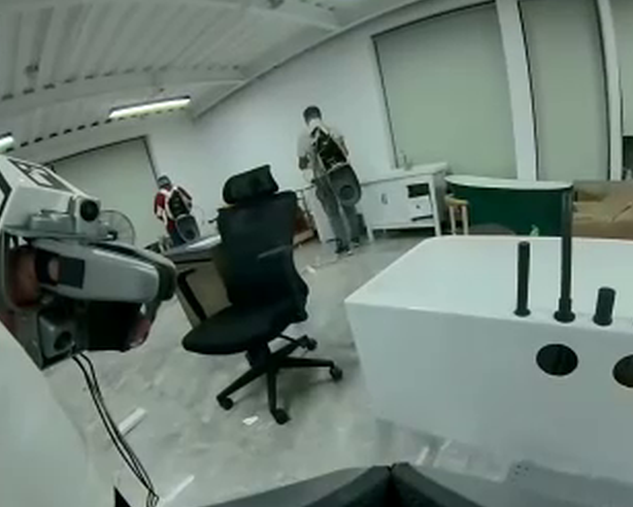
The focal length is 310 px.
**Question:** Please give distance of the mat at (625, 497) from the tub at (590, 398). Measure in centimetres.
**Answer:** 39.3 cm.

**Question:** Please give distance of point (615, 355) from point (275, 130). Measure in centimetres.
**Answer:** 502.6 cm.

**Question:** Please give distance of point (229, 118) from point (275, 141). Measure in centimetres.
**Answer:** 117.0 cm.

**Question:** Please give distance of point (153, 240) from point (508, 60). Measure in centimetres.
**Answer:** 577.1 cm.

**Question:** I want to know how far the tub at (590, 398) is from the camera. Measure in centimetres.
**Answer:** 53.3 cm.

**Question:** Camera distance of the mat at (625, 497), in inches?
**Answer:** 17.1 in.

